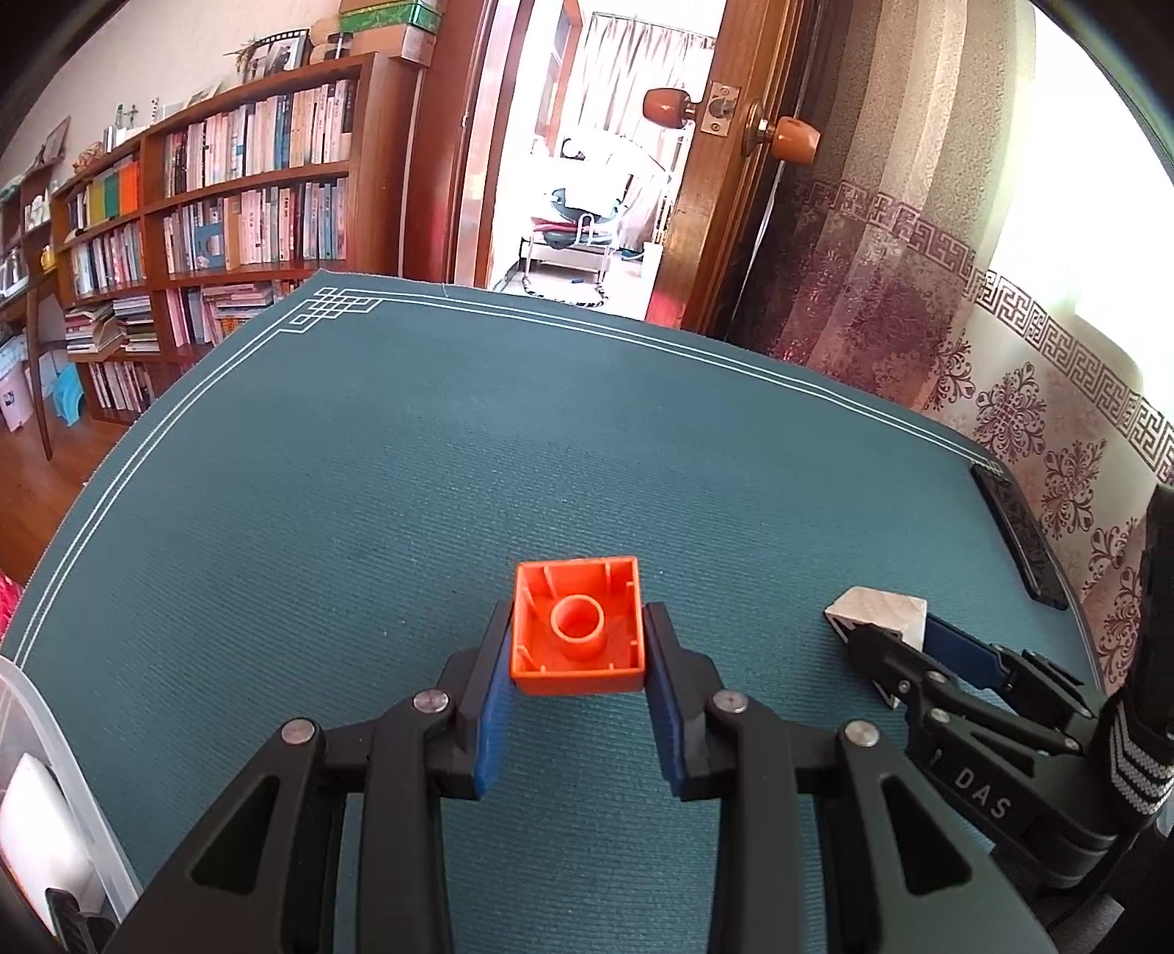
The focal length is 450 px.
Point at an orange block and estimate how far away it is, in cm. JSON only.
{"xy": [577, 610], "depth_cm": 10.7}
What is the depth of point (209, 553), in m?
0.139
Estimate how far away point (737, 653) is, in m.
0.156
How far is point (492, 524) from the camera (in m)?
0.180
